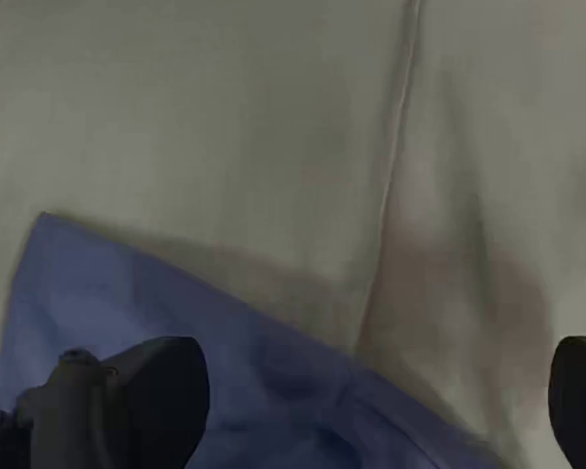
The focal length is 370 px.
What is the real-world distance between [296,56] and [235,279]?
12.3 cm

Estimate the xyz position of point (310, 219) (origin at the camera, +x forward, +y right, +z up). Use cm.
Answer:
(15.8, 0.7, 0.6)

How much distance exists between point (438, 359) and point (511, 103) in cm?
11.8

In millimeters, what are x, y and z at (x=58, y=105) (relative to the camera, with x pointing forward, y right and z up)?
(260, -197, 94)

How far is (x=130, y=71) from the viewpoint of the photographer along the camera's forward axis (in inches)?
9.41

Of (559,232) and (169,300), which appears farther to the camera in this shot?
(169,300)

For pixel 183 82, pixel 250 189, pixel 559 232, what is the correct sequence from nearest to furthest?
pixel 559 232, pixel 250 189, pixel 183 82

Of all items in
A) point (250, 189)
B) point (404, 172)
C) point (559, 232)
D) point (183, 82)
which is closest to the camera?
point (559, 232)

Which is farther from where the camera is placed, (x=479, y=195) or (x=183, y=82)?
(x=183, y=82)

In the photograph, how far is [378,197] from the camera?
15.1 cm

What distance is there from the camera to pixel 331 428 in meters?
0.13

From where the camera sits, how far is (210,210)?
0.577 ft

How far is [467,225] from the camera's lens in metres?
0.13

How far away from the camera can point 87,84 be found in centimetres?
25.4

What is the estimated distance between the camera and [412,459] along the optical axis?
0.11 meters

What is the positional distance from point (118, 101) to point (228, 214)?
0.439 feet

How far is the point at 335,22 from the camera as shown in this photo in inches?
7.55

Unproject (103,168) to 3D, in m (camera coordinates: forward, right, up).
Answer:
(0.213, -0.117, 0.035)

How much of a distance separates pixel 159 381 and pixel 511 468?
0.12 meters

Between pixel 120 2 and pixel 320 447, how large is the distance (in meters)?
0.38

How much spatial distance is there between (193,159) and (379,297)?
0.12 meters

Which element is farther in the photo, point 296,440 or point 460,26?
point 460,26

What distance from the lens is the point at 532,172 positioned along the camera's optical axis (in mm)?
131
